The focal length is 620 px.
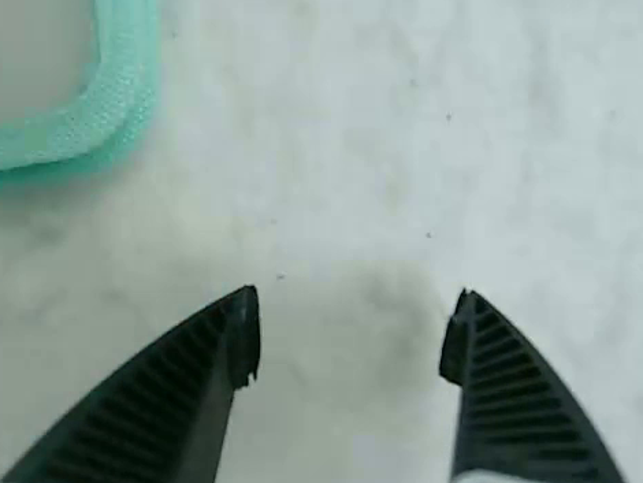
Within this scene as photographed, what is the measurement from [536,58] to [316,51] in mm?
54

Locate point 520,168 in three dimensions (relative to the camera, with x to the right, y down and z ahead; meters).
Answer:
(0.048, -0.018, 0.154)

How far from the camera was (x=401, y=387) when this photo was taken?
0.494 feet

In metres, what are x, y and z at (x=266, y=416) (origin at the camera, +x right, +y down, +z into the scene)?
(-0.014, 0.043, 0.151)

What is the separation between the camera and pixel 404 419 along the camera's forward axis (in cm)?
15.0

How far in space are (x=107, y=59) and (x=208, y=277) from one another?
63 millimetres

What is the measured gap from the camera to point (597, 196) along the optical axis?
0.152 meters

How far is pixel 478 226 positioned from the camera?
6.04 inches

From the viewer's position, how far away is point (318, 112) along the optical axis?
0.520 feet

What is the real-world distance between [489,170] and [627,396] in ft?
0.198

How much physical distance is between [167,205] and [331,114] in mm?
48

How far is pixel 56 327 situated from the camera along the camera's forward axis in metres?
0.156

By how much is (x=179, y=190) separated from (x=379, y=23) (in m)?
0.067

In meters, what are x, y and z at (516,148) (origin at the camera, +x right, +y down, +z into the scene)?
(0.047, -0.023, 0.155)

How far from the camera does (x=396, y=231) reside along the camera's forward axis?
154mm

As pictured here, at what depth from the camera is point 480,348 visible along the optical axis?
11.5cm

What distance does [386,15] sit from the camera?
0.160 metres

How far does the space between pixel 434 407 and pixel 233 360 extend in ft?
0.180
